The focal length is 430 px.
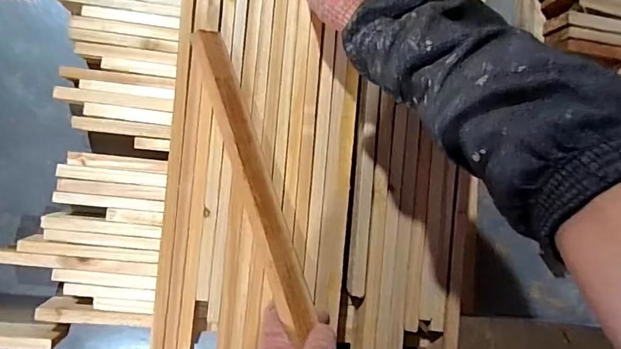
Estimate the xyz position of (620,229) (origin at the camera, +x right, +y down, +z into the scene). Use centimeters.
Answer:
(15.1, 2.6, 22.9)

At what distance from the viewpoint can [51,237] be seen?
0.511 m

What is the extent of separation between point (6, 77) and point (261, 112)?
1.212 ft

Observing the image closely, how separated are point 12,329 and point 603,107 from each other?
0.661 meters

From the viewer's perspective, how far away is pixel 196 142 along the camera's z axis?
491mm

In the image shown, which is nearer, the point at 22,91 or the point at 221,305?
the point at 221,305

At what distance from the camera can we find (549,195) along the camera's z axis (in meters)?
0.267

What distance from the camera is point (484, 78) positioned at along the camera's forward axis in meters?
0.293

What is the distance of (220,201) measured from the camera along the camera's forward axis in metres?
0.495

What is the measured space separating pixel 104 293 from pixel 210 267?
154mm

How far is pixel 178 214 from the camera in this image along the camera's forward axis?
48.6 centimetres

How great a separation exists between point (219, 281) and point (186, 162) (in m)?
0.143

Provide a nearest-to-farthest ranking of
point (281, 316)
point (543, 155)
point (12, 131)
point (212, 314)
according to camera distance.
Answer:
point (543, 155) → point (281, 316) → point (212, 314) → point (12, 131)

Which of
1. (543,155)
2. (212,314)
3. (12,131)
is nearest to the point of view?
(543,155)

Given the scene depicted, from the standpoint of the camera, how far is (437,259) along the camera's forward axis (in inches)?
21.00

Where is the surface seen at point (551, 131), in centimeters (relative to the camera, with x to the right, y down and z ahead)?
(13.5, -2.5, 25.5)

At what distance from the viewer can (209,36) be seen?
17.83 inches

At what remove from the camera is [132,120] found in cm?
52.6

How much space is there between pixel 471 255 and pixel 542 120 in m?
0.410

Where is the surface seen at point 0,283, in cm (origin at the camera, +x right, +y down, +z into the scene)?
(-40.3, 14.2, 53.0)

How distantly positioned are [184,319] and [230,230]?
0.371ft

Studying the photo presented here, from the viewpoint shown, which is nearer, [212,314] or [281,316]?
[281,316]
